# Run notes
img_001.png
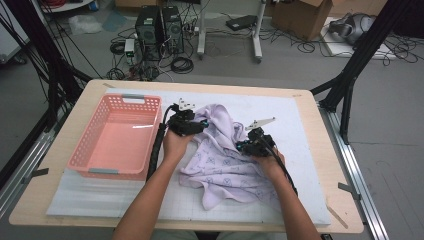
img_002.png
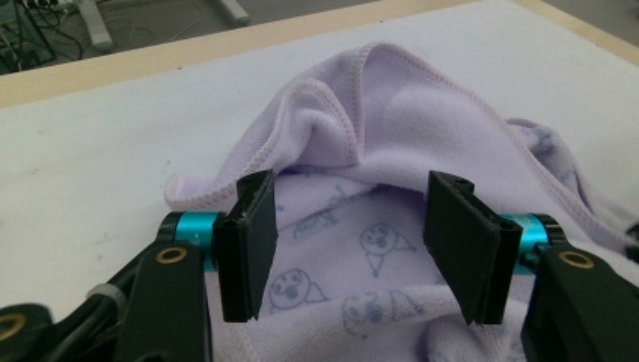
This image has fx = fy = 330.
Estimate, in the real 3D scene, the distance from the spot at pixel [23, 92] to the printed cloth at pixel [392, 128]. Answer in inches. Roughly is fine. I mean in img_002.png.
10

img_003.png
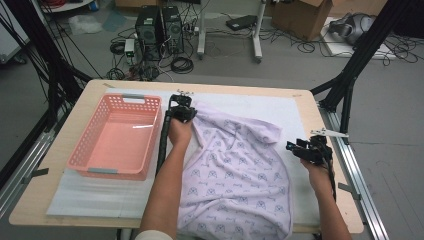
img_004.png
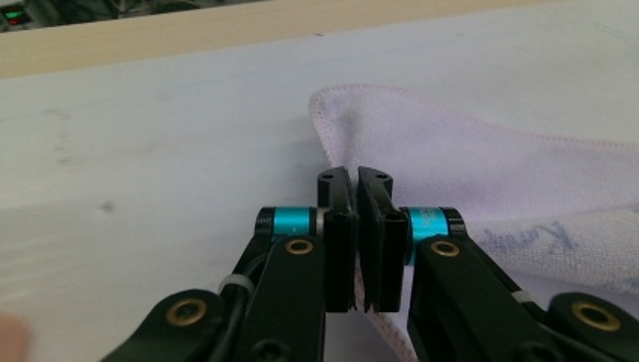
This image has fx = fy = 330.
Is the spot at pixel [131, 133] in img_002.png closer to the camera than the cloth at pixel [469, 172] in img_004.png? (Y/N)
N

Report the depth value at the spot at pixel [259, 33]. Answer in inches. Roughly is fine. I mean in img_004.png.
8

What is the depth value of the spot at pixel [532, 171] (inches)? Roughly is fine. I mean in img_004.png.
6

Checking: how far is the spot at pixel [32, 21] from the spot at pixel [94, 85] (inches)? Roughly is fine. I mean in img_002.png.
52

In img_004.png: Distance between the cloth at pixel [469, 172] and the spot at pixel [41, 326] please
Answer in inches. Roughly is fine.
7

